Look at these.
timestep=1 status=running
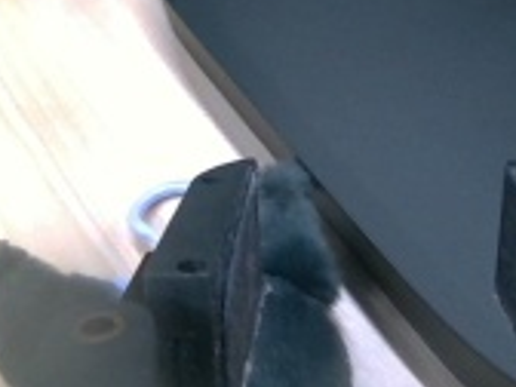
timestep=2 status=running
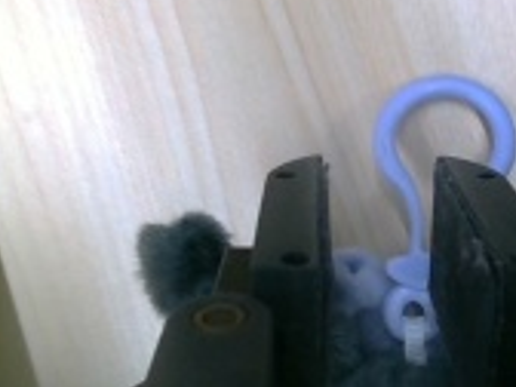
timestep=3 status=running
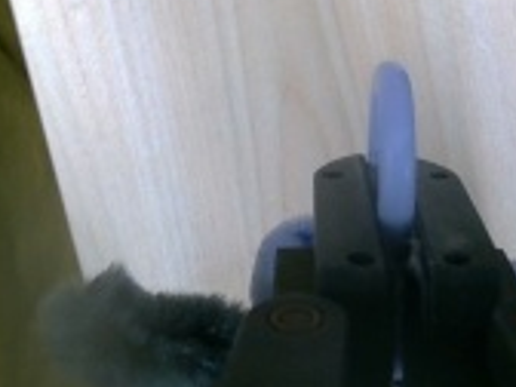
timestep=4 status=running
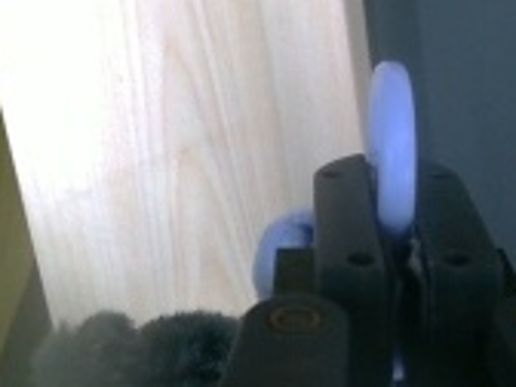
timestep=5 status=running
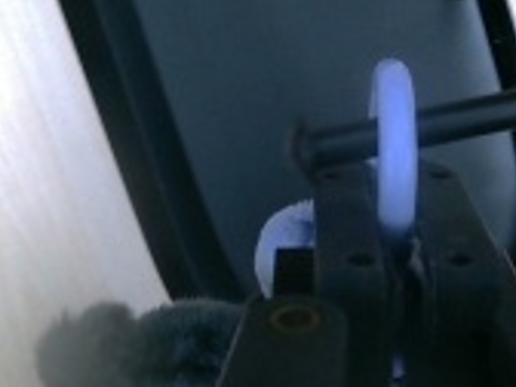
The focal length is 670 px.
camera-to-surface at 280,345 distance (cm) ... 7.2
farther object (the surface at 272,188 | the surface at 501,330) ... surface at 272,188
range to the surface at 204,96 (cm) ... 27.6
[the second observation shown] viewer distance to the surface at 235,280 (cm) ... 8.4
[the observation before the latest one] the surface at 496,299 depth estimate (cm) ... 7.8
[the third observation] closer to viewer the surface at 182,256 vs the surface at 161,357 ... surface at 161,357
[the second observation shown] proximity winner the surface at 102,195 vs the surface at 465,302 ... surface at 465,302
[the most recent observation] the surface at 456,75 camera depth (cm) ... 25.4
